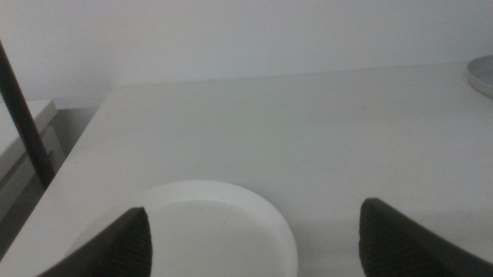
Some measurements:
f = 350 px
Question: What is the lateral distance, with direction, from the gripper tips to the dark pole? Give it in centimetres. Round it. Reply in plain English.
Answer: Lining my fingers up with the dark pole takes a sideways move of 25 cm left.

